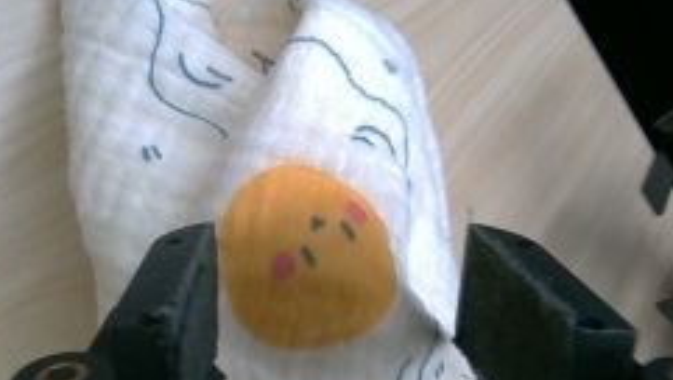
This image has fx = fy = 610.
- In this picture, how far from the camera is the spot at [138, 180]?
- 10.4 centimetres
- From where this photo was taken, how far away is the spot at [272, 325]?
- 9.2 centimetres
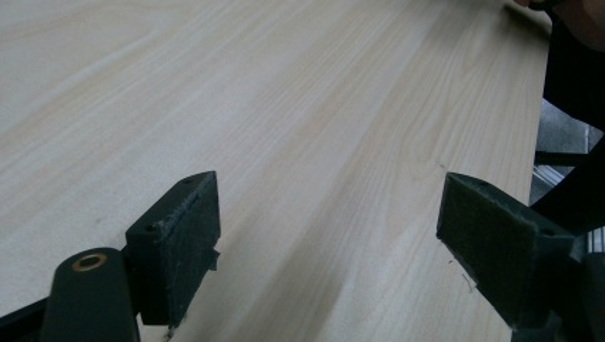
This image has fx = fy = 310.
- In this picture, how far from the camera is the spot at [246, 39]?
- 18.4 centimetres
- From where this photo was taken, how far away is the spot at [483, 29]?
- 27.9 centimetres
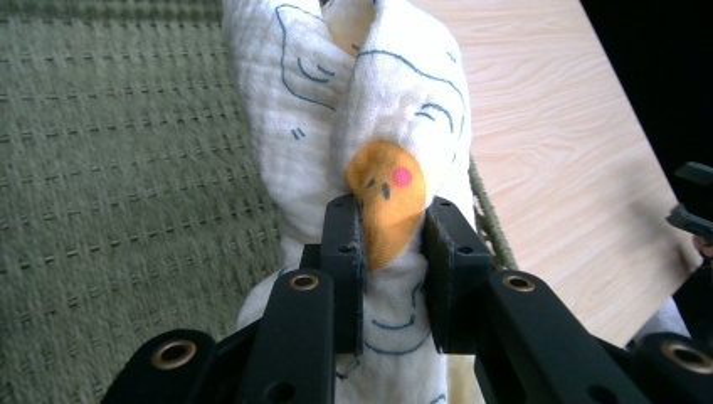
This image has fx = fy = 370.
- In this picture, how far from the camera is the spot at [369, 53]?
- 9.5 centimetres
- From where this photo was taken, how far away is the spot at [404, 123]?
- 9.4 centimetres
